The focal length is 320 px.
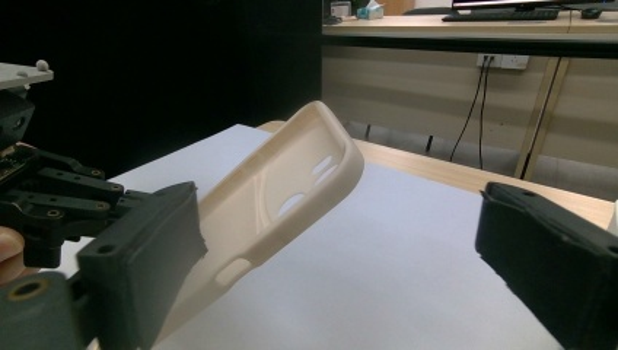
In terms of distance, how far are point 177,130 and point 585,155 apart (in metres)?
1.677

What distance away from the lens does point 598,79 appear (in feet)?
3.576

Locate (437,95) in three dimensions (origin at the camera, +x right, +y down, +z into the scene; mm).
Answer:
(590, -361, 1428)

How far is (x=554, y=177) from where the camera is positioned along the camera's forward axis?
1.369 meters

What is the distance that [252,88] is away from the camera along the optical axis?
64.50 inches

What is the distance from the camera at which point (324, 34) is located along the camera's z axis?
4.140 ft

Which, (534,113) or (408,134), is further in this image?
(408,134)

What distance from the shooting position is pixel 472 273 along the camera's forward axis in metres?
0.283

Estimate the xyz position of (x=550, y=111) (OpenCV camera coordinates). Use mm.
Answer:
(935, -246, 1209)

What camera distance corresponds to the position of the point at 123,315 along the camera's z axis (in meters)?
0.061

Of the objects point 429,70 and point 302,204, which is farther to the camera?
point 429,70

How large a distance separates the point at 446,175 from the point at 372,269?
0.230 m

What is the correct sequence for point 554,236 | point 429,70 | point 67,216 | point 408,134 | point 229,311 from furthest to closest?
point 408,134 > point 429,70 > point 229,311 > point 67,216 > point 554,236

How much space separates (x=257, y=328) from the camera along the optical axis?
252mm

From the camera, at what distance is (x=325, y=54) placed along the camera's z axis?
1693 mm

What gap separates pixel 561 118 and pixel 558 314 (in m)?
1.476

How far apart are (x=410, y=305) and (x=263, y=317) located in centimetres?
12.2

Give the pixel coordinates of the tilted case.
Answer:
[292,197]
